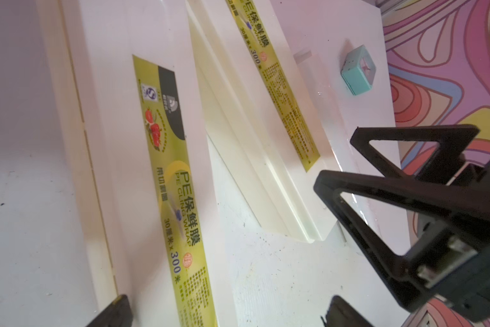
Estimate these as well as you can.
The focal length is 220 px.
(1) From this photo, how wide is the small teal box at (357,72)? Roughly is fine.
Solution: Around 7 cm, I'd say.
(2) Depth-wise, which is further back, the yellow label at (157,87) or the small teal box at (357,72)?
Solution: The small teal box is farther.
